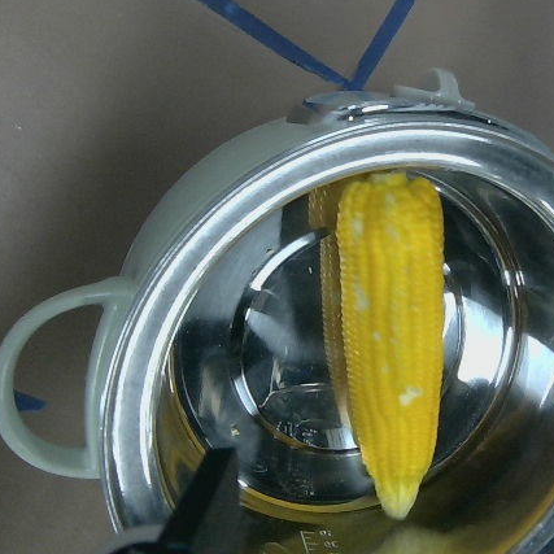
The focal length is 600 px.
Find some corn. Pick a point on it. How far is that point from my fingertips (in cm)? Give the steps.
Where the fingertips would meet: at (414, 460), depth ≈ 16.0 cm
Corn: at (388, 228), depth ≈ 26.9 cm
Ahead = object depth - fingertip depth = 26.9 - 16.0 = 10.9 cm
Right of the fingertips ≈ -0.3 cm
Down from the fingertips ≈ -6.5 cm
Total distance = √(ahead² + right² + down²) = √(10.9² + (-0.3)² + (-6.5)²) = 12.7 cm
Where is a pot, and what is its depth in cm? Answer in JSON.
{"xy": [206, 356], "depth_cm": 30.3}
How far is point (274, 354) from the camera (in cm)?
32.3
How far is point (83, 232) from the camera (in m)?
0.315
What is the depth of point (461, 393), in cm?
35.1
